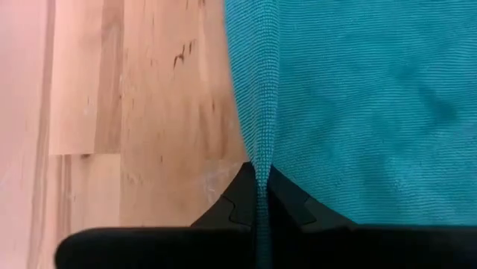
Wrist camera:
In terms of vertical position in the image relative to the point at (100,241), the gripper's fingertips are further up.
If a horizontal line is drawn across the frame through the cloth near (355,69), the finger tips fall below it.
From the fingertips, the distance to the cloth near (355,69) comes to 0.069m.
